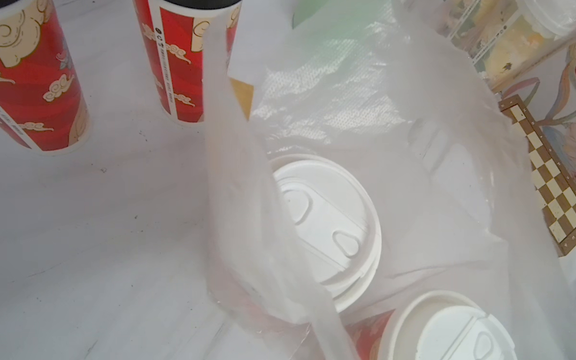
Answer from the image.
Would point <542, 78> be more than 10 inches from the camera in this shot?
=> Yes
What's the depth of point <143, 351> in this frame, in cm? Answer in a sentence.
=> Point <143, 351> has a depth from the camera of 28.9 centimetres.
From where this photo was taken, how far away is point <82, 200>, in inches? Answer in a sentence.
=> Point <82, 200> lies at roughly 12.8 inches from the camera.
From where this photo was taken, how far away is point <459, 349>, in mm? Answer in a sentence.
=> Point <459, 349> appears at a camera distance of 165 millimetres.
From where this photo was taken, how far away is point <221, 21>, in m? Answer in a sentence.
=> Point <221, 21> is at a depth of 0.231 metres.
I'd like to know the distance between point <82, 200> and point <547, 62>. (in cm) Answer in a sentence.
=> The vector from point <82, 200> to point <547, 62> has a length of 71.4 centimetres.
